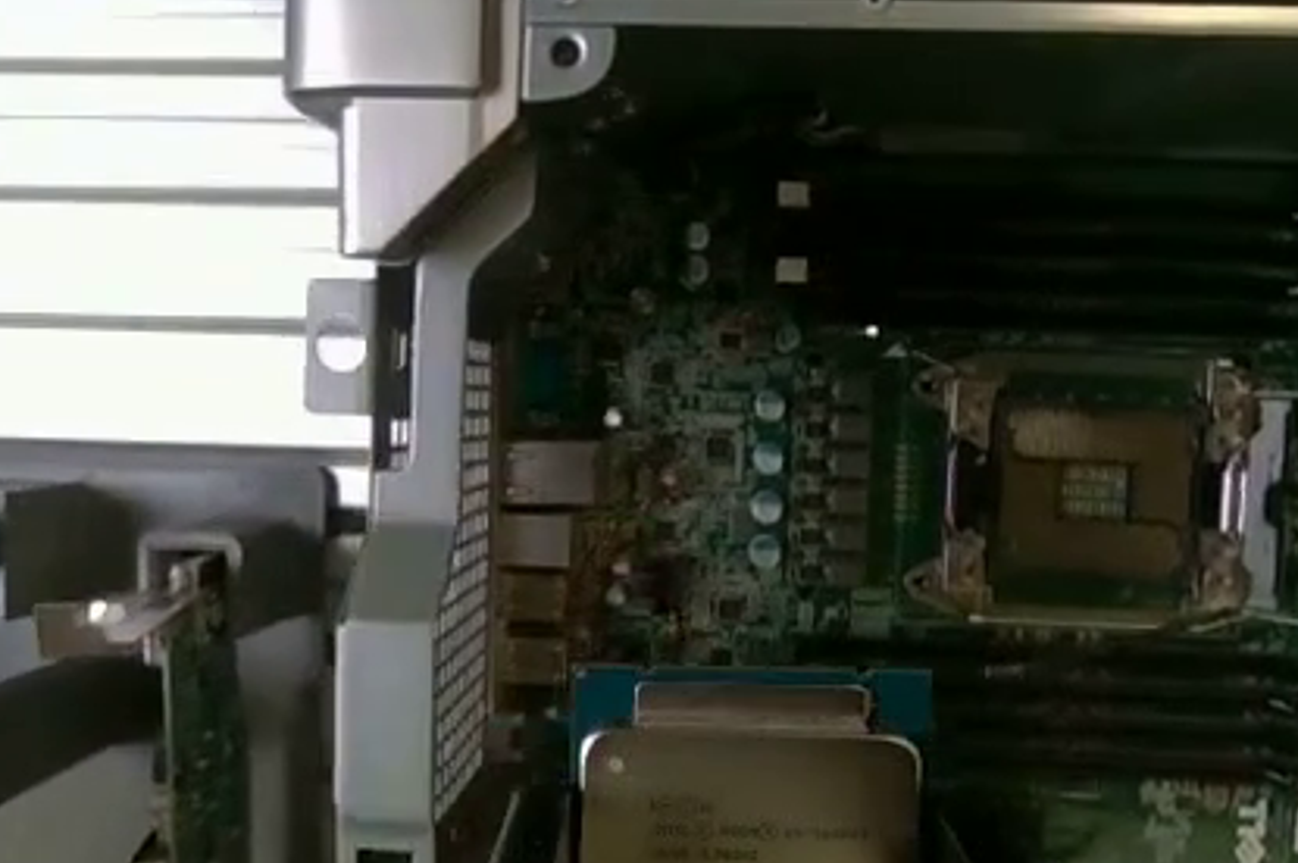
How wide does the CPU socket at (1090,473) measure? 0.082 meters
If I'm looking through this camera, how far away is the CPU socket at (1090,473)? 0.348 meters
